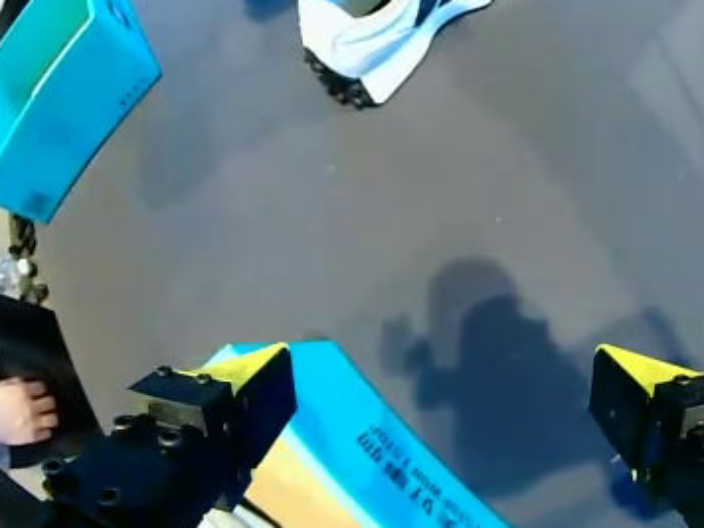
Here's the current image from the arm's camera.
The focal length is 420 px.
Of pixel <271, 527> and pixel <616, 499>, the one farther from the camera is pixel <271, 527>.
Pixel <111, 228> is farther from the camera than pixel <534, 202> by 0.155 m.
From where the picture was taken, the sneaker at <412, 6> is about 0.292 m away.
Measured from the camera, pixel <406, 115> is 0.358 m away.
Measured from the camera, pixel <528, 256> is 0.308 m away.
The scene depth at pixel <349, 279> is 0.354 m.
The direct distance between pixel <528, 256> and the sneaker at <412, 6> works out to 0.226 m.
From pixel <271, 527> to pixel <406, 115> it is 0.403 m.
